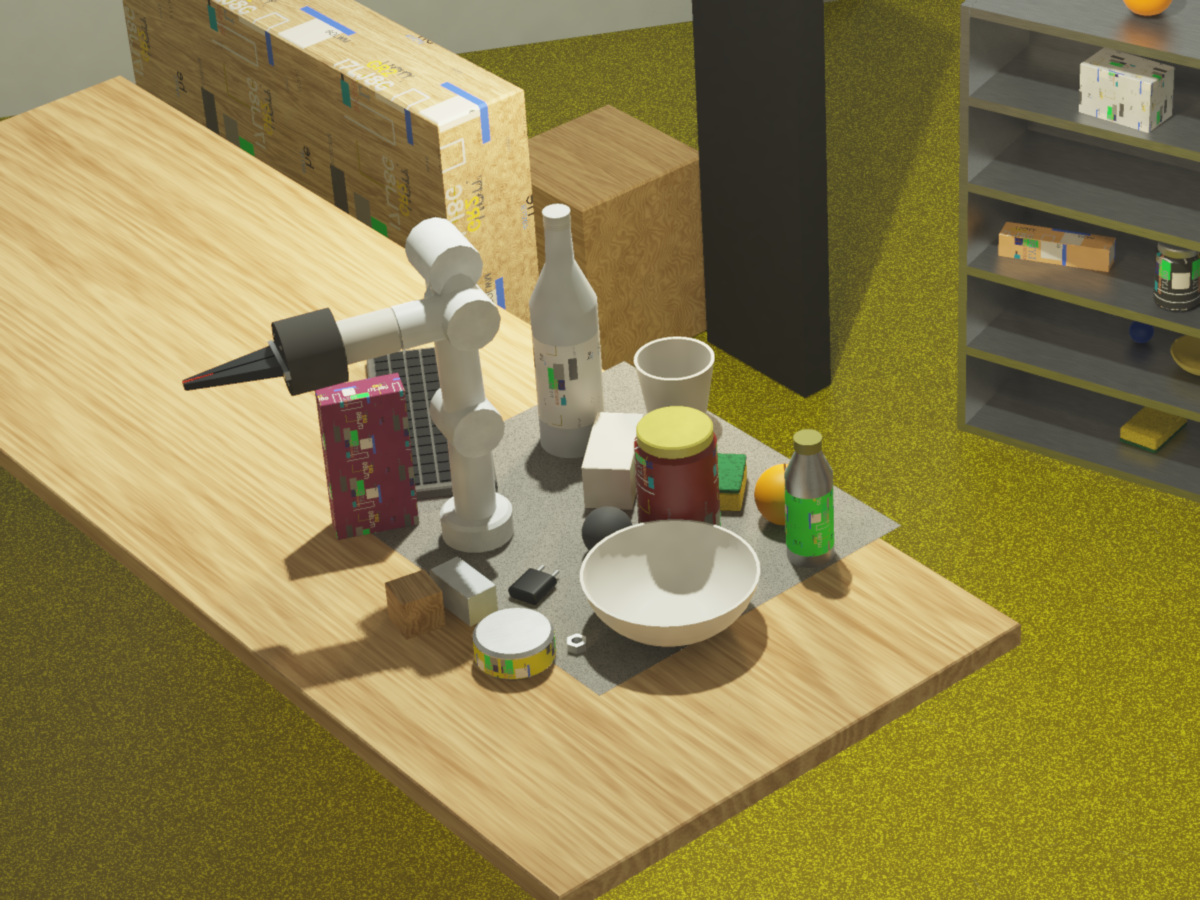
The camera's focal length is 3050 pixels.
The plug at 533,585 is at a depth of 325 cm.
The distance between the lens and the cup at 675,373 is 353 cm.
By my estimate, the can at 514,644 is 313 cm from the camera.
The camera sees the nut at 577,644 at a depth of 317 cm.
A straight line from the plug at 533,585 to the can at 514,644 would be 13 cm long.
Between the point at 338,316 and the point at 899,257, the lens is nearest to the point at 338,316.
